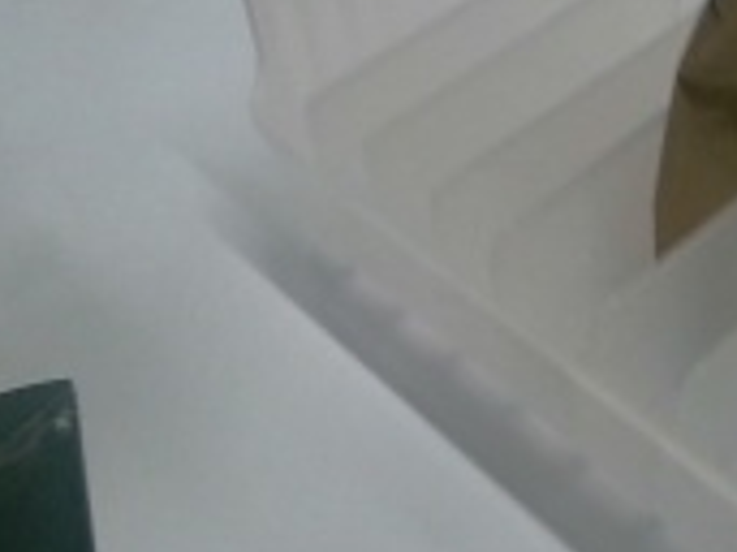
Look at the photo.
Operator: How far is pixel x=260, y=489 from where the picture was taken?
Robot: Approximately 257 mm
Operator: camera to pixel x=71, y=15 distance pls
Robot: Approximately 426 mm
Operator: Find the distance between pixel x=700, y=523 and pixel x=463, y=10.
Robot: Approximately 158 mm
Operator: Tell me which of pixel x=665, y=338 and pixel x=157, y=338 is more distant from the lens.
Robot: Pixel x=157, y=338
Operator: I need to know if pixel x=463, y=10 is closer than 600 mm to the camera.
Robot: Yes
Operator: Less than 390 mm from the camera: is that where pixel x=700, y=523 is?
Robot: Yes
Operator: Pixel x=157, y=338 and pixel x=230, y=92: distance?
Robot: Approximately 117 mm
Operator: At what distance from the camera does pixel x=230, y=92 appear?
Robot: Approximately 373 mm
